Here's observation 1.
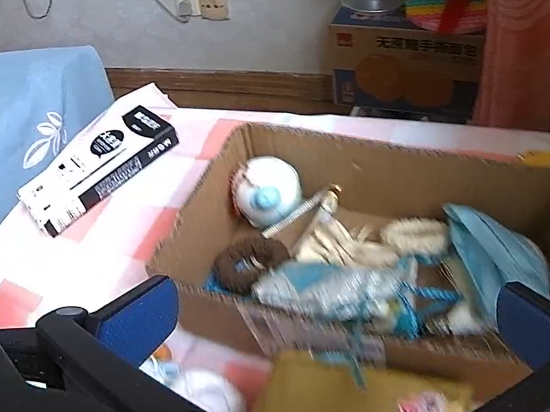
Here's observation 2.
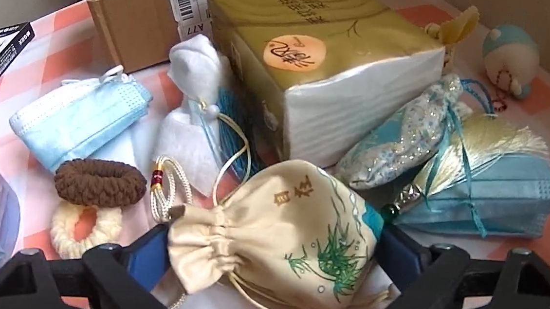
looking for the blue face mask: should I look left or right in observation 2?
Left

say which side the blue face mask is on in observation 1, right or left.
Right

